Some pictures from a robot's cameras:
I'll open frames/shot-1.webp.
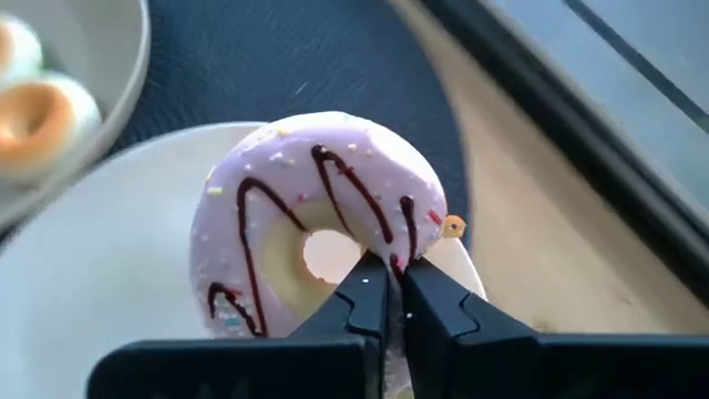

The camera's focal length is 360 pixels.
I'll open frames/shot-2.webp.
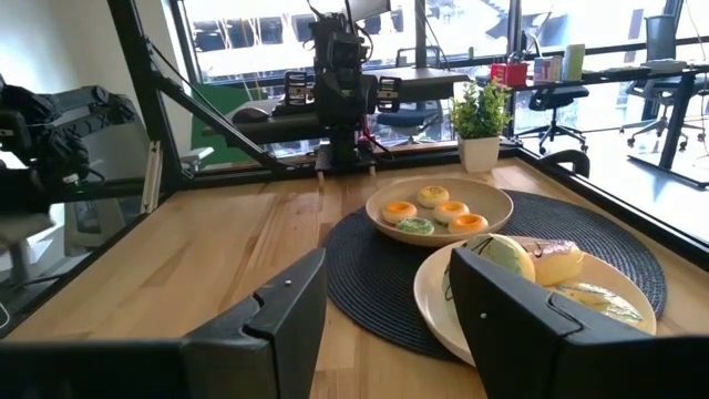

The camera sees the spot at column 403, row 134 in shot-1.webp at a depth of 0.194 m.
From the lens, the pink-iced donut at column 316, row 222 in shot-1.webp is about 0.098 m away.
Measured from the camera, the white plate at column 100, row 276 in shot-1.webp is 0.156 m away.
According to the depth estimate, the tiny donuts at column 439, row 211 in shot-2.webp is 0.496 m from the camera.
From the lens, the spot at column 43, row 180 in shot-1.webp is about 0.152 m away.
